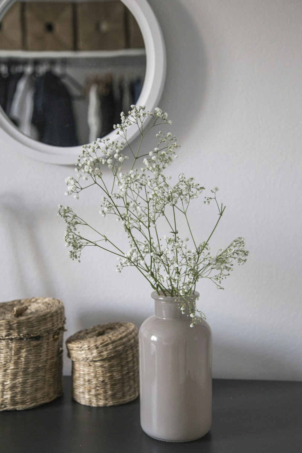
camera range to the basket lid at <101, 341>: 98 cm
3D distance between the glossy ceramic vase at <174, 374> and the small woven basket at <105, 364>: 15 cm
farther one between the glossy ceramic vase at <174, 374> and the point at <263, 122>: the point at <263, 122>
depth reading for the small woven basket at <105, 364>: 98 cm
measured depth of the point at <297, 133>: 106 cm
